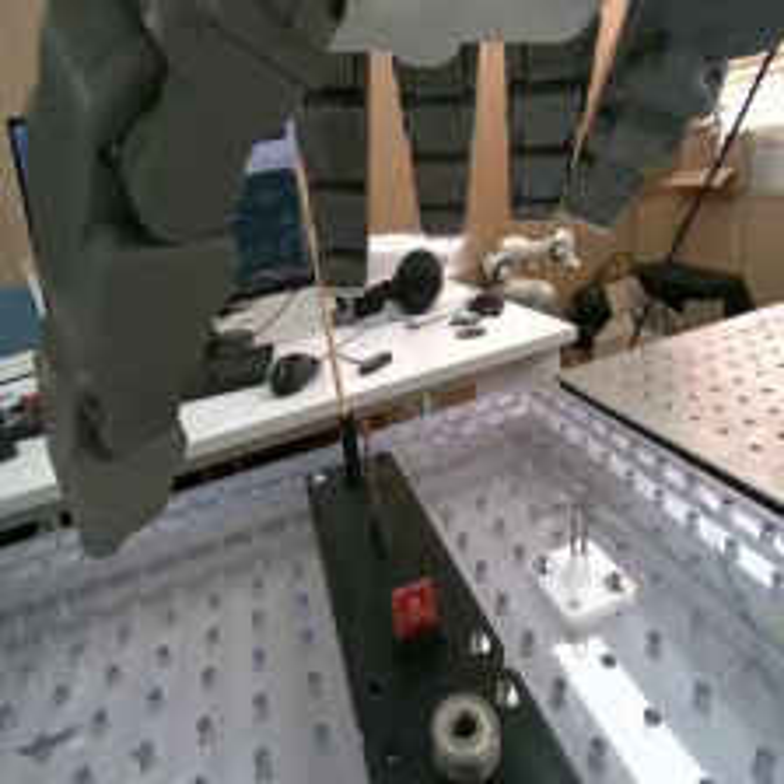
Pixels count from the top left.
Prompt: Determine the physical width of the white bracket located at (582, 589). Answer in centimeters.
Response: 3.8

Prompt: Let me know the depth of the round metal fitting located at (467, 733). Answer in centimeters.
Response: 17.3

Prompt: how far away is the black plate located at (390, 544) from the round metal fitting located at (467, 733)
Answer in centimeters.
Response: 11.8

